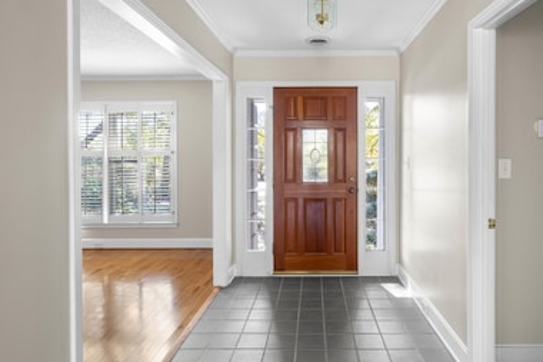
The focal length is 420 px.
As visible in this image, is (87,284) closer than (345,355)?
No

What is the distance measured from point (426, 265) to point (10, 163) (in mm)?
2993

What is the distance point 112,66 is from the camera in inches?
212

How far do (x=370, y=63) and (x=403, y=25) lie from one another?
91cm

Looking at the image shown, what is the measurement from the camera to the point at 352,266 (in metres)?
4.52

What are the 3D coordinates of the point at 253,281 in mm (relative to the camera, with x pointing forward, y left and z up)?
(4470, 164, -1035)

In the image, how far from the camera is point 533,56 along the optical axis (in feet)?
7.76

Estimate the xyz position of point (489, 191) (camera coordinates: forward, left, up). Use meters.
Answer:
(2.25, -1.23, -0.05)

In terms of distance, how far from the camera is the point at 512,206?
2445mm

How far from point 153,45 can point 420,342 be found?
3.72 meters

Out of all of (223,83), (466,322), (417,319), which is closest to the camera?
(466,322)

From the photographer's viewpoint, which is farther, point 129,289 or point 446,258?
point 129,289

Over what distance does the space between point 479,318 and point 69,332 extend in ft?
6.76

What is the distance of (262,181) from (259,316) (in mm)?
1587

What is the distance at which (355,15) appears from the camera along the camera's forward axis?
3.22m

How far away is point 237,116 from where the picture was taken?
4485mm

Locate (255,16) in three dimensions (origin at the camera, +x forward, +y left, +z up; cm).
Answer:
(333, 12, 133)

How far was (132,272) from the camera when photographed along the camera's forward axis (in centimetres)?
502

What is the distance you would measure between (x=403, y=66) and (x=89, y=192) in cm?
461

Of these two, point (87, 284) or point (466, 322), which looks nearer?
point (466, 322)

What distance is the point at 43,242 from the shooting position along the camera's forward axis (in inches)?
57.8

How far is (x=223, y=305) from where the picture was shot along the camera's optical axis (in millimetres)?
3787

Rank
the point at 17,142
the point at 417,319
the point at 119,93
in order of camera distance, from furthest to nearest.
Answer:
the point at 119,93
the point at 417,319
the point at 17,142
